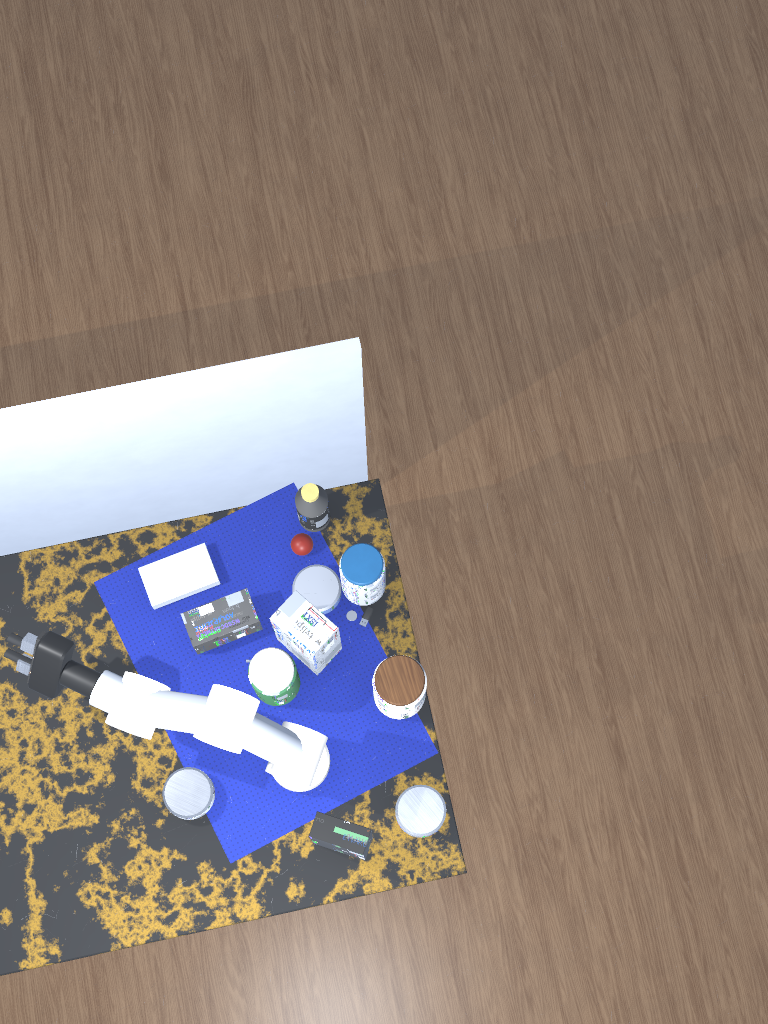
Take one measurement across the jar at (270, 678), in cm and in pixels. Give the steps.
True size ≈ 7.8 cm
Edges: (253, 687), (295, 666)
Apparent size = √((295 - 253)² + (687 - 666)²) = 47 px
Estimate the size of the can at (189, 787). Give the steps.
True size ≈ 8.6 cm
Edges: (189, 767), (189, 819)
Apparent size = 819 - 767 = 52 px
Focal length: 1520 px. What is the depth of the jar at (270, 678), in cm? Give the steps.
Distance = focal length · true size / apparent size = 1520 · 7.8 / 47 = 252.3 cm
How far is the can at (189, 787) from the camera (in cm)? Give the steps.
Distance = focal length · true size / apparent size = 1520 · 8.6 / 52 = 251.4 cm
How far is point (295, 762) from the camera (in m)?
2.45
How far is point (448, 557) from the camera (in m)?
3.44
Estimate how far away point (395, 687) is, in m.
2.48
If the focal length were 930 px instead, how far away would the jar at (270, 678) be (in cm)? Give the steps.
Distance = focal length · true size / apparent size = 930 · 7.8 / 47 = 154.3 cm
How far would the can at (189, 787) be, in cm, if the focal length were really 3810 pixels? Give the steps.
Distance = focal length · true size / apparent size = 3810 · 8.6 / 52 = 630.1 cm
